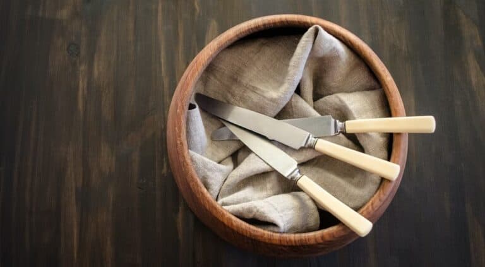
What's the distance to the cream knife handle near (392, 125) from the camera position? Roughly 64.1 centimetres from the viewpoint.
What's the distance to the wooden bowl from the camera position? Roughly 62.9 centimetres from the viewpoint.
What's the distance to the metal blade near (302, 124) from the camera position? Roughly 69.6 centimetres from the viewpoint.
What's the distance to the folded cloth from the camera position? Roughly 70.9 centimetres from the viewpoint.
